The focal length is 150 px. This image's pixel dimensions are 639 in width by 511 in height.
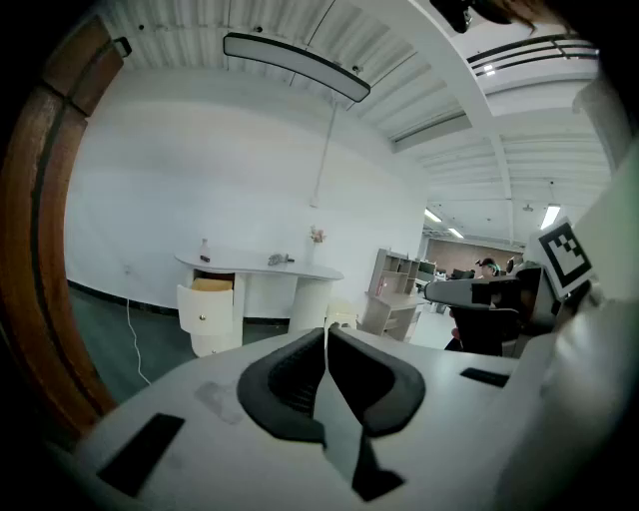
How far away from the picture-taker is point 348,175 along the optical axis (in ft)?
5.015

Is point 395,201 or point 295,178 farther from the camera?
point 395,201

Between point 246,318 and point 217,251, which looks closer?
point 217,251

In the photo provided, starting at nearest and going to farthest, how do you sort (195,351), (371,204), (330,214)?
1. (195,351)
2. (330,214)
3. (371,204)

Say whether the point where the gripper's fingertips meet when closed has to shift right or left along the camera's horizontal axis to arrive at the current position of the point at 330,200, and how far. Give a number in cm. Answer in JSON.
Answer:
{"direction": "right", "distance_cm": 7.5}

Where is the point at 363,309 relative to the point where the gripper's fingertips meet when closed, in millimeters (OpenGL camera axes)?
(551, -699, -1842)

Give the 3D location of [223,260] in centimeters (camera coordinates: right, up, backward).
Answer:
(-58.4, -3.6, -78.9)

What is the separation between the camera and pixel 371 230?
1.786 metres

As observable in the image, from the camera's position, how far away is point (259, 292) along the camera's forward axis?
1.348 meters

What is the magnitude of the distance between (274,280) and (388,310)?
4.273 feet

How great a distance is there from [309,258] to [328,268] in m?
0.316

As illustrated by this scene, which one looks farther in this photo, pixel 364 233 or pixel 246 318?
pixel 364 233

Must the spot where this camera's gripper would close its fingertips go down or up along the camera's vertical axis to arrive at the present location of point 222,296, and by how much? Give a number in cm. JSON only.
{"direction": "down", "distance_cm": 12.8}

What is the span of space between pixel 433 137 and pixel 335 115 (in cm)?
113.0

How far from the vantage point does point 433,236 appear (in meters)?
5.210

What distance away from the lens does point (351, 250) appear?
1705mm

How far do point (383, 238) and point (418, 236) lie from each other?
0.865 metres

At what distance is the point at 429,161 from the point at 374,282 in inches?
82.93

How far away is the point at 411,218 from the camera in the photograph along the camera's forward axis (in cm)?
209.3

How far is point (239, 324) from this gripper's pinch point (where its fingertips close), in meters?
1.125

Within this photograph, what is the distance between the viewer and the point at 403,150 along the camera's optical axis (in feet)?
5.255

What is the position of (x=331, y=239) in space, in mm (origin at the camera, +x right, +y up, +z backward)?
(96, 168, -1576)

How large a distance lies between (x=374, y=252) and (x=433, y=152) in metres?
1.726

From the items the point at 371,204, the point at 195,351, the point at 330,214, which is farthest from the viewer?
the point at 371,204

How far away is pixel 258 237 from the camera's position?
1.268 m

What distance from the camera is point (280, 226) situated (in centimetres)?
133.5

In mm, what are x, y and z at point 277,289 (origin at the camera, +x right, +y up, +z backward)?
(-448, -343, -1416)
